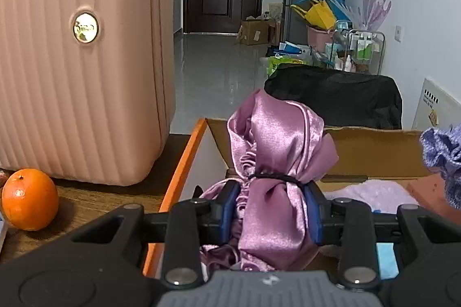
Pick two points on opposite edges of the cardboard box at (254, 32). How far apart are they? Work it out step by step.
Physical size ≈ 39.8 cm
Edge pixels: (239, 32), (268, 32)
Size in the image = 268 - 239 = 29 px
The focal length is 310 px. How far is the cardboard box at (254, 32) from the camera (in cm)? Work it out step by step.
Distance = focal length × physical size / size in the image = 310 × 39.8 / 29 = 425.4 cm
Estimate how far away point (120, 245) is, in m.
0.068
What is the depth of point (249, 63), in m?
3.297
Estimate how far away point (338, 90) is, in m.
1.062
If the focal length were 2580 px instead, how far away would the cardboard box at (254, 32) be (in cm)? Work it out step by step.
Distance = focal length × physical size / size in the image = 2580 × 39.8 / 29 = 3540.8 cm
